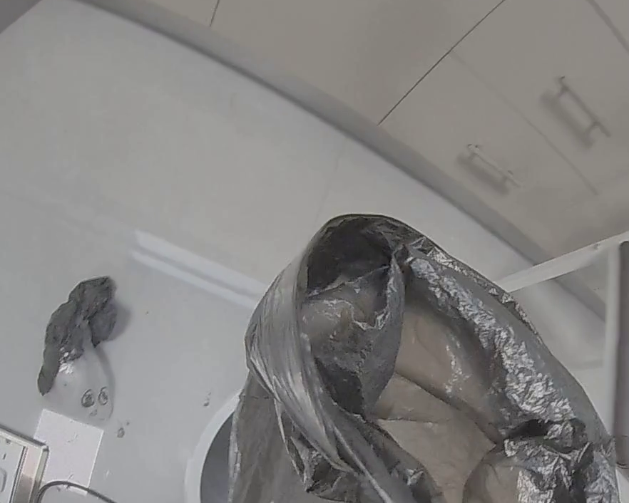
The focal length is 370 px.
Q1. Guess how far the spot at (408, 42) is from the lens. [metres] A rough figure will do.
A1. Depth: 0.58 metres.

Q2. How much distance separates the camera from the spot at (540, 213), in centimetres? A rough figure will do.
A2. Approximately 79 centimetres.

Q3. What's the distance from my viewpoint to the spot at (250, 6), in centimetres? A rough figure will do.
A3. Roughly 61 centimetres from the viewpoint.

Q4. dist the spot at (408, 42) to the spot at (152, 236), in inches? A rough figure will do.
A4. About 21 inches, straight-line.

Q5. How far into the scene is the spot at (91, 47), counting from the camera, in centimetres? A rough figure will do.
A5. Somewhere near 68 centimetres.

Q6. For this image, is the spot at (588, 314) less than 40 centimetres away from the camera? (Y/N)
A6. N

